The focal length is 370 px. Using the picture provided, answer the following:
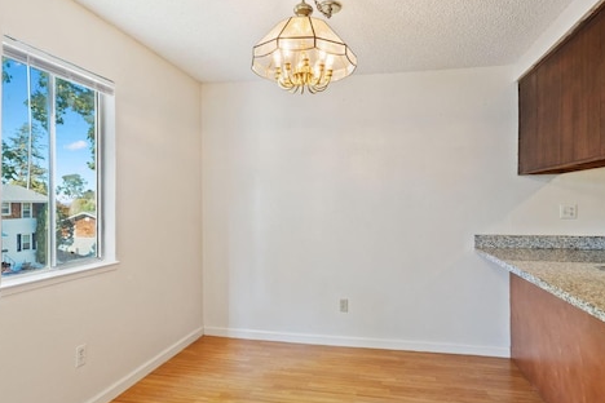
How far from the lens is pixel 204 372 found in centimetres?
285

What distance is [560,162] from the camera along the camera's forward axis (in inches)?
91.9

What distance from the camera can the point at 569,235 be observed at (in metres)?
2.92

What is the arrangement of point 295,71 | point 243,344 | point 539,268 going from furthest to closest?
point 243,344 → point 539,268 → point 295,71

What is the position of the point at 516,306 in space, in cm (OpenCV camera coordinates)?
(175, 86, 294)

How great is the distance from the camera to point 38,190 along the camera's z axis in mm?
2112

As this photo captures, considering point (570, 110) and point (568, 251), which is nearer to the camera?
point (570, 110)

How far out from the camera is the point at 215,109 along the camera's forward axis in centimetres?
367

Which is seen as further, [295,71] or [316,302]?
[316,302]

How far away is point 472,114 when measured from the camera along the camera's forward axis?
10.4 ft

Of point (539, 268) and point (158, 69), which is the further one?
point (158, 69)

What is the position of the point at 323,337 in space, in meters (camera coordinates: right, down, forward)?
(0.20, 1.28, 3.42)

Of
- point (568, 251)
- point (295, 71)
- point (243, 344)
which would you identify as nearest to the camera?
point (295, 71)

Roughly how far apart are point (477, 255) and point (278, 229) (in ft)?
5.93

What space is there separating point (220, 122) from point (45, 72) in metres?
1.63

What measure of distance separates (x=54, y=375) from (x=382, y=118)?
9.88 ft

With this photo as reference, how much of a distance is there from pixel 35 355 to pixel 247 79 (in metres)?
2.67

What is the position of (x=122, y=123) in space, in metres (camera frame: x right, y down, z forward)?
(-1.28, -0.56, 2.65)

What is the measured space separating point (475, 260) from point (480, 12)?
1.96 m

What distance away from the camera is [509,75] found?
3.08 metres

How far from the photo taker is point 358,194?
3.36 metres

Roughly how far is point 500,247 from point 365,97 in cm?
177

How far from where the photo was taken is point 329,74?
187cm
